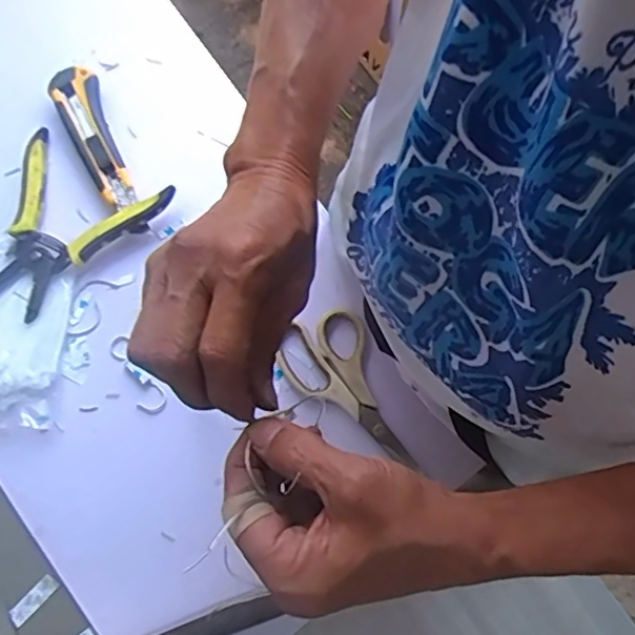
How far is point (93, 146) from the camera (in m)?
0.520
